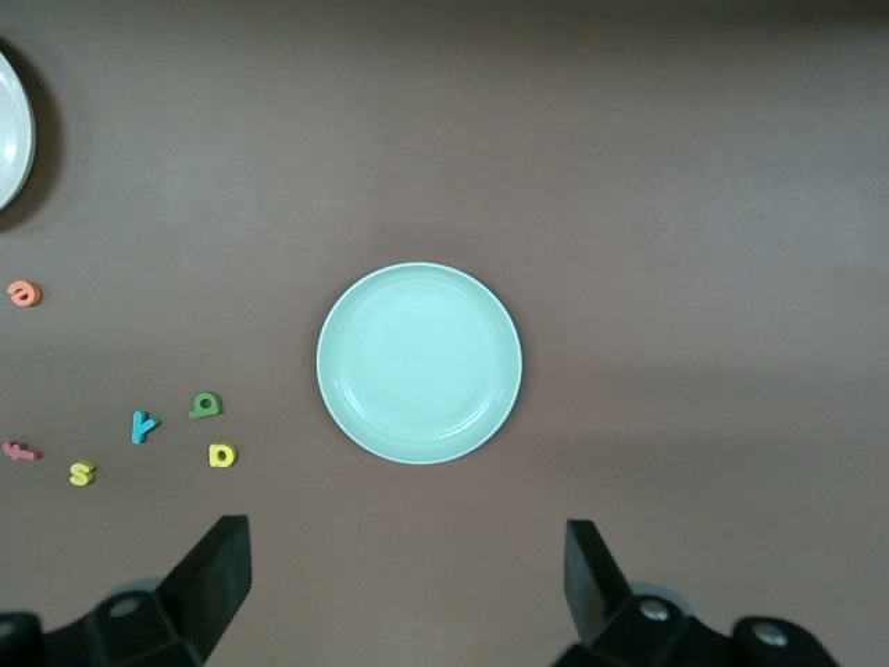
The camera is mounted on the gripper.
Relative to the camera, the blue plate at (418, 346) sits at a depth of 53.7 cm.
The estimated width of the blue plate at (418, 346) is 19.9 cm.
